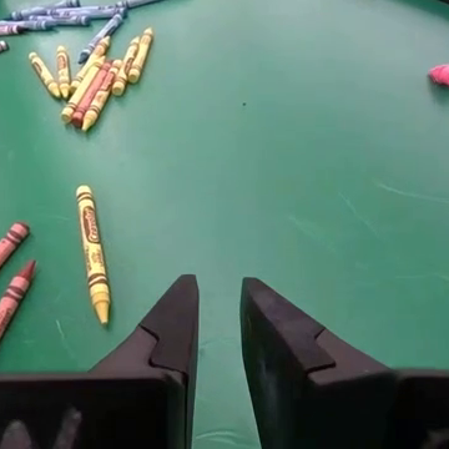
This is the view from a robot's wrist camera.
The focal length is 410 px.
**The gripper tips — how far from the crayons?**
12.4 centimetres

